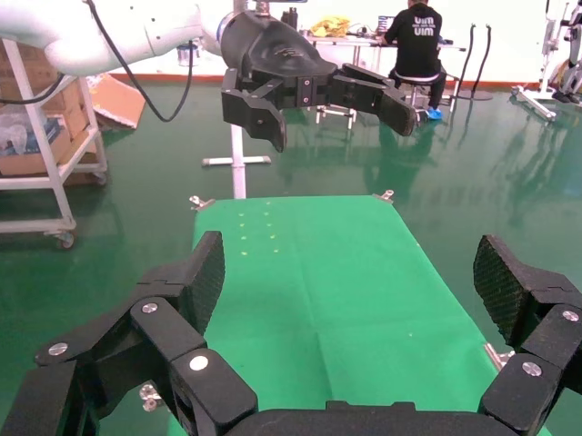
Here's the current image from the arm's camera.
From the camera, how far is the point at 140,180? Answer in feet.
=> 10 feet.
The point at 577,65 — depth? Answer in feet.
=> 14 feet.
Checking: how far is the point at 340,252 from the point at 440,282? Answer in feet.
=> 1 foot.
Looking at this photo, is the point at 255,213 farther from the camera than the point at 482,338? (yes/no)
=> Yes.
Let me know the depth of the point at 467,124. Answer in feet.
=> 14 feet.
